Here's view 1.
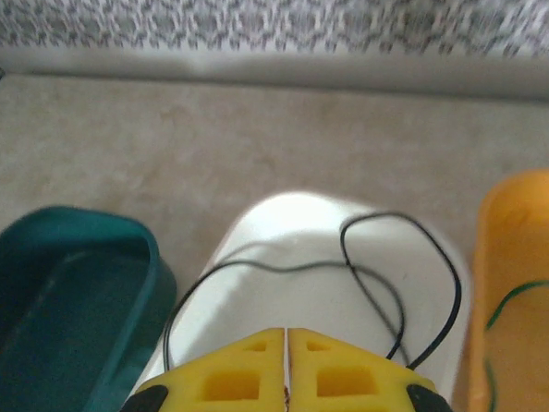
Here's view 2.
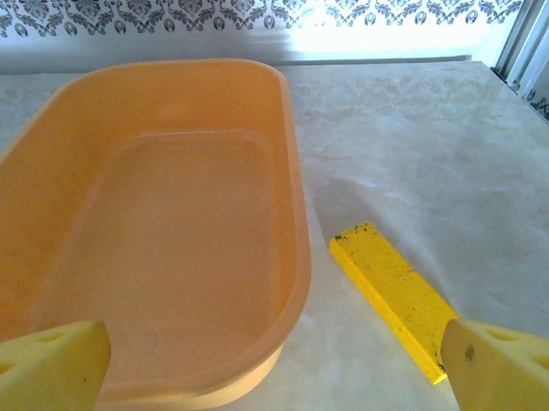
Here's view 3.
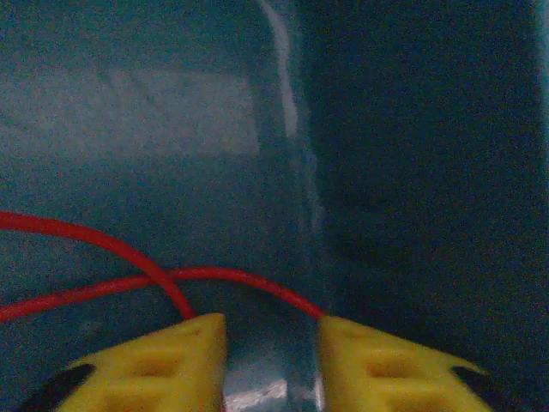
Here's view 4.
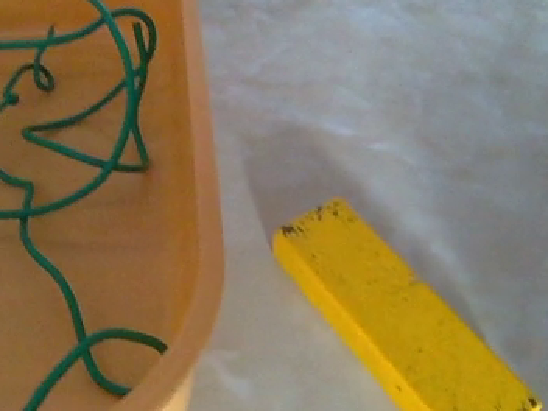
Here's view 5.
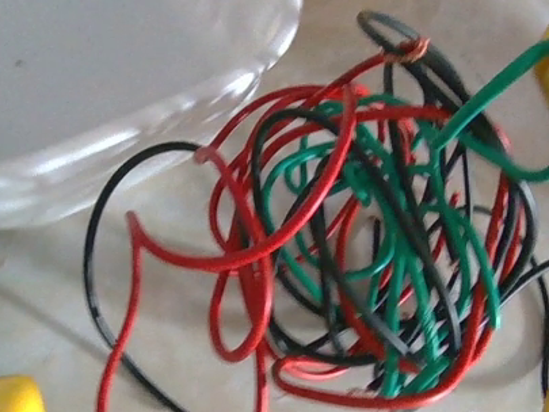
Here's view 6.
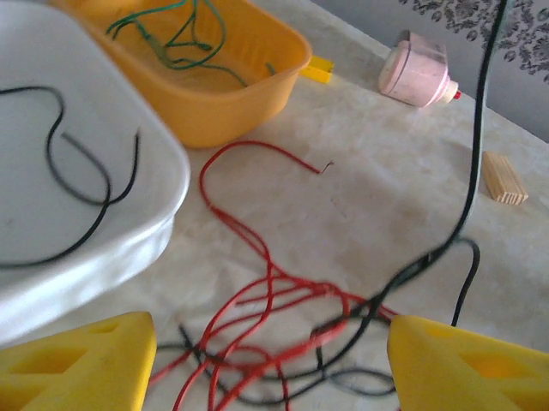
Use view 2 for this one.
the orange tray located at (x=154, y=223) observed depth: 23.1 centimetres
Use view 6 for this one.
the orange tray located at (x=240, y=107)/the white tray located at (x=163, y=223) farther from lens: The orange tray
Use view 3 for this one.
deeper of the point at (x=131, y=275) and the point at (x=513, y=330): The point at (x=131, y=275)
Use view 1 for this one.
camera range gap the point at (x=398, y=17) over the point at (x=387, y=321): 9.1 centimetres
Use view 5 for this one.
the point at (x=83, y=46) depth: 24.5 centimetres
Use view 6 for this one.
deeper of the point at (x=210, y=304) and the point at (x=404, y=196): The point at (x=404, y=196)
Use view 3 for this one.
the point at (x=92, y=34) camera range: 8.6 centimetres
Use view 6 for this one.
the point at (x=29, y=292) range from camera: 13.9 centimetres
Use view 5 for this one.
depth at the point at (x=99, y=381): 19.0 centimetres
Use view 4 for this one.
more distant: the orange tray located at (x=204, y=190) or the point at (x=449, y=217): The point at (x=449, y=217)
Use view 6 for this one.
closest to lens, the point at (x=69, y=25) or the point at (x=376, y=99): The point at (x=69, y=25)
